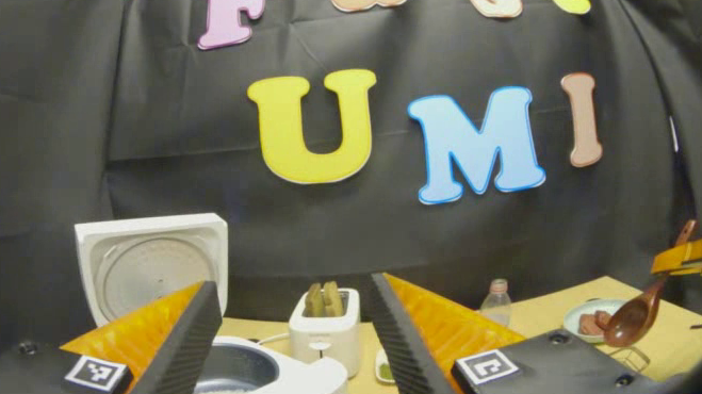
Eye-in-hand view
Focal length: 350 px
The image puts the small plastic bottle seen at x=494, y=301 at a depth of 55.6 cm.
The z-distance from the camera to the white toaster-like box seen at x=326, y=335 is 60.8 cm.
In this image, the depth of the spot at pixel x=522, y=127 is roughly 85.1 cm.
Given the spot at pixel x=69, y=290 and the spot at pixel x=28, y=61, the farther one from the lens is the spot at pixel x=69, y=290.
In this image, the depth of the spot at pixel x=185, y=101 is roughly 92.5 cm.
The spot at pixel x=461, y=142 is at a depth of 87.0 cm.
